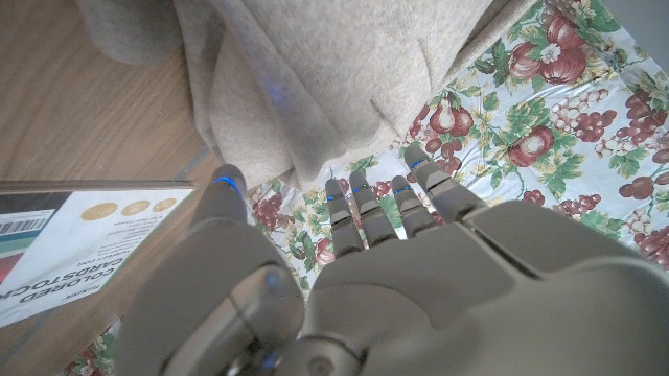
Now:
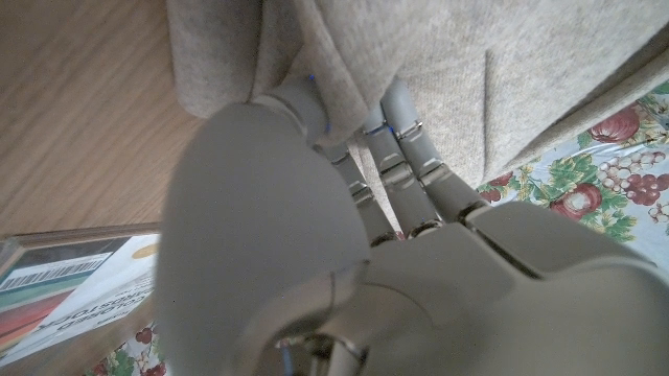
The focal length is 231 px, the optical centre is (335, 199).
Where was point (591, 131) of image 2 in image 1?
[543, 73]
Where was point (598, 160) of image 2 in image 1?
[550, 102]
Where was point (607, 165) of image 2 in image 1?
[559, 107]
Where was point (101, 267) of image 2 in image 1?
[48, 228]
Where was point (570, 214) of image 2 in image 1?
[526, 157]
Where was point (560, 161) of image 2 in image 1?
[517, 106]
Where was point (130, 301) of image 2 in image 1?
[97, 273]
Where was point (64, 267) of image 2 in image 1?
[1, 224]
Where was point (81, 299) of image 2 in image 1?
[35, 265]
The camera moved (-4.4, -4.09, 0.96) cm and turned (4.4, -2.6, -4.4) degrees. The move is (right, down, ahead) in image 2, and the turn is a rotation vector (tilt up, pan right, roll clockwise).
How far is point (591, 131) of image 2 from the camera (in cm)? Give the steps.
Match in image 1: (543, 73)
Lens distortion: small, but non-square pixels can throw off triangulation
Depth by eye: about 45.7 cm
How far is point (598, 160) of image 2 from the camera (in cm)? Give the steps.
Match in image 1: (550, 102)
Lens distortion: small, but non-square pixels can throw off triangulation
Depth by eye: about 45.6 cm
